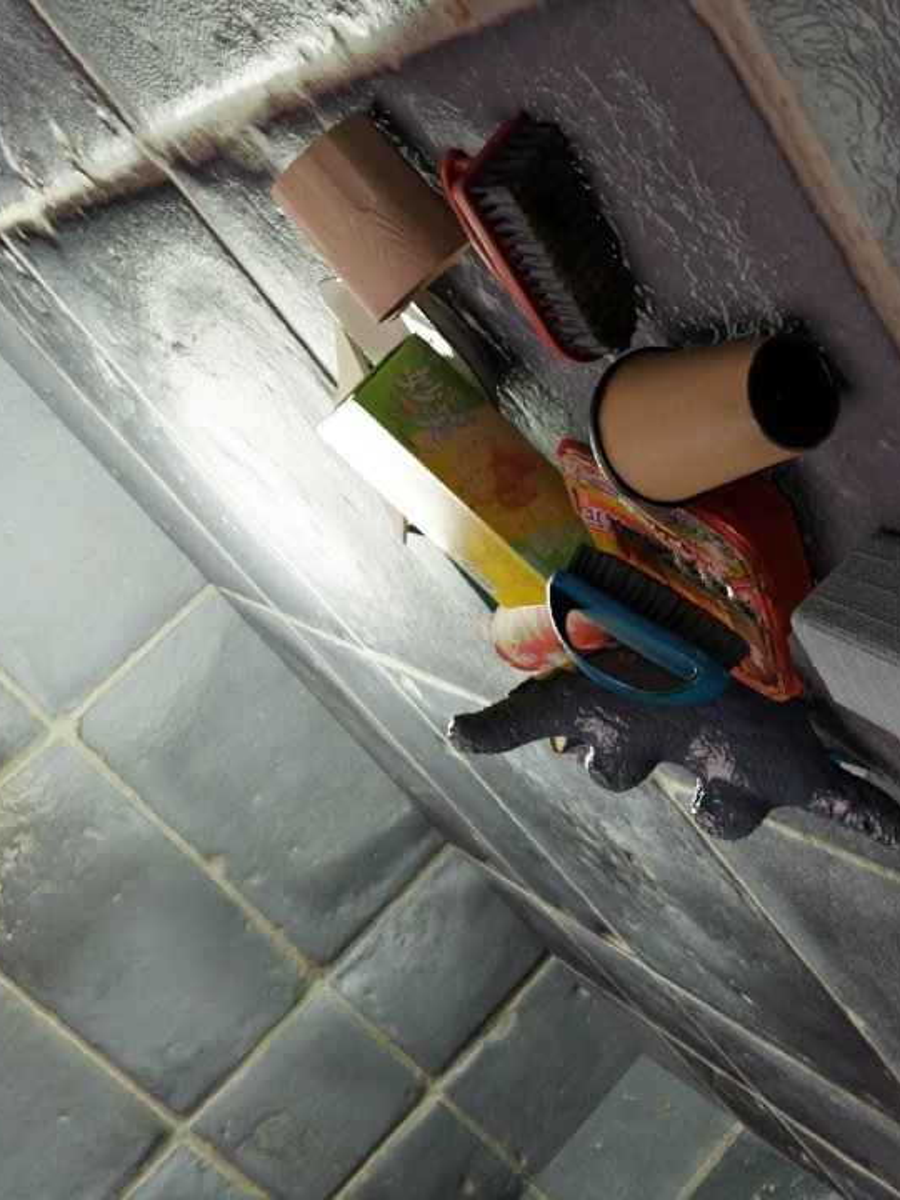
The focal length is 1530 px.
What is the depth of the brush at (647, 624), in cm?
94.5
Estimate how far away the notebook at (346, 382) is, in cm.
132.4
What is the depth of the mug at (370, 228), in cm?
97.3
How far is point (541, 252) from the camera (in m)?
0.820
